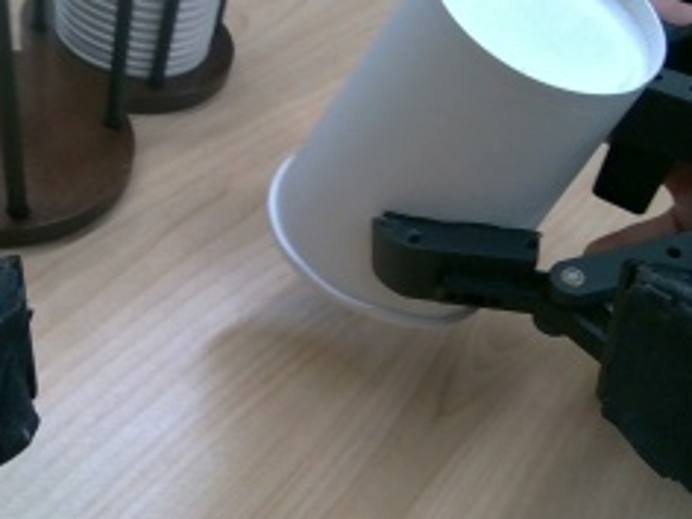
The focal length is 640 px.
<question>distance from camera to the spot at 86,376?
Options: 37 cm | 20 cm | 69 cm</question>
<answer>20 cm</answer>
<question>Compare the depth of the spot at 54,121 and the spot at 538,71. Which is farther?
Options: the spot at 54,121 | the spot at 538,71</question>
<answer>the spot at 54,121</answer>
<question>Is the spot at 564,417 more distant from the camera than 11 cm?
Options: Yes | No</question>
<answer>Yes</answer>
